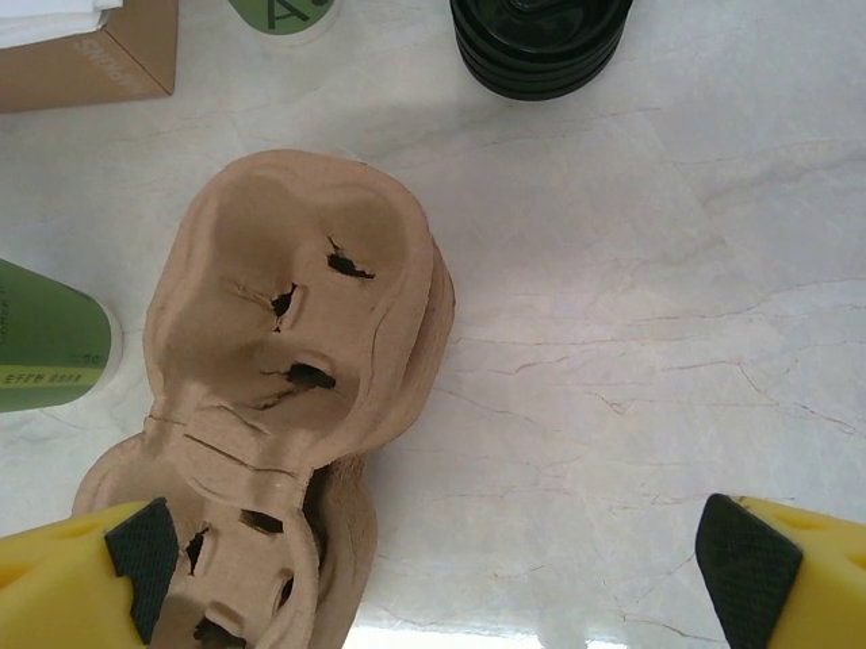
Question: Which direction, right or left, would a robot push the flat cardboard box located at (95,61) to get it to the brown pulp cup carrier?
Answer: right

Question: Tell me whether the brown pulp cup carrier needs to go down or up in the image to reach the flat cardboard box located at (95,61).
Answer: up

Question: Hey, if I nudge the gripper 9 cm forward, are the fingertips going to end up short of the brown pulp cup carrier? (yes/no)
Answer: Yes

